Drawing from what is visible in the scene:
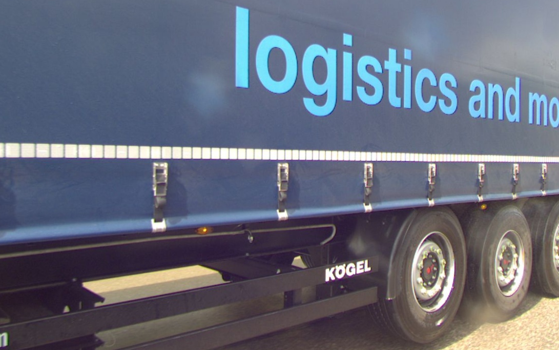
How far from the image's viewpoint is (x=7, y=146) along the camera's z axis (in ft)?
5.80

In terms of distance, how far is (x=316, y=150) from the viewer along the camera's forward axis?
2769 millimetres

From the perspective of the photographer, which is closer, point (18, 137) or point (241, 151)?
point (18, 137)

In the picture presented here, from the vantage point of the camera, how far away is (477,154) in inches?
164

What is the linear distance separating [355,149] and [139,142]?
53.3 inches

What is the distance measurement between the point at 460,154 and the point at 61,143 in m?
3.03

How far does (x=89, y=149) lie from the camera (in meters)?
1.96

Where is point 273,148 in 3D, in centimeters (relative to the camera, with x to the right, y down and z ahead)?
(-3, -14, 260)

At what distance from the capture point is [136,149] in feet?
6.86

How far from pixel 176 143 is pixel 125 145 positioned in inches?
9.5

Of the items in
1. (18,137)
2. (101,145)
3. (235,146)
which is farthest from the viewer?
(235,146)

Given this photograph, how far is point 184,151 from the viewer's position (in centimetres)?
226

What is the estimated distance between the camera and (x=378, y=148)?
3201mm

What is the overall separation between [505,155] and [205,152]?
3149 millimetres

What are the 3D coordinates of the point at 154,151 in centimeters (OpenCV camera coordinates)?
(-54, -10, 217)

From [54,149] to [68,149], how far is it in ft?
0.16

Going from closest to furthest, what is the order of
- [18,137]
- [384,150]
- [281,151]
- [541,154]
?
1. [18,137]
2. [281,151]
3. [384,150]
4. [541,154]

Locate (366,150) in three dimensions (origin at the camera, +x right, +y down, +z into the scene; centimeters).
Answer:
(53, -15, 310)

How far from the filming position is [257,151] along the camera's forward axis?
8.32 feet

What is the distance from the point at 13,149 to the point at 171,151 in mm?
641

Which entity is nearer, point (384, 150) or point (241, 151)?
point (241, 151)

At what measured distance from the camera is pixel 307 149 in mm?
2727

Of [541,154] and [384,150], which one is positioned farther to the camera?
[541,154]
